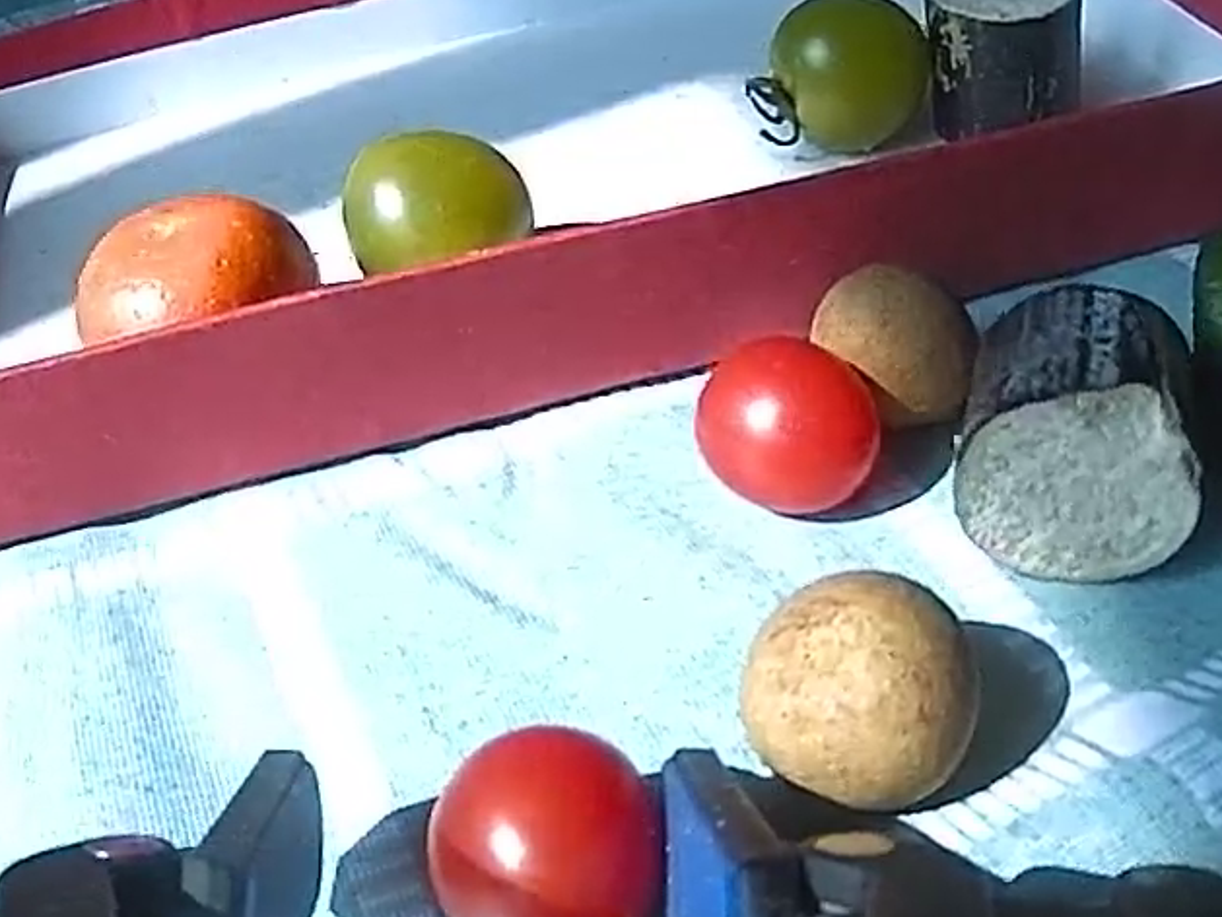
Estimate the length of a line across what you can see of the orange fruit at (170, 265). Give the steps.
Actual span ≈ 4.1 cm
Edges: (72, 297), (296, 226)
Span in pixels = sqrt((296 - 72)^2 + (297 - 226)^2) = 235 px
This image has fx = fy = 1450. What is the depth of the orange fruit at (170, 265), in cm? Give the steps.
Depth = focal length * actual span / span in pixels = 1450 * 4.1 / 235 = 25.3 cm
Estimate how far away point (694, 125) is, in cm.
32.9
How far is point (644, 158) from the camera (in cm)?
32.1
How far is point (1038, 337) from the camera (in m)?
0.19
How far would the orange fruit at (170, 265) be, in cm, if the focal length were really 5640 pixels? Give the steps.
Depth = focal length * actual span / span in pixels = 5640 * 4.1 / 235 = 98.4 cm
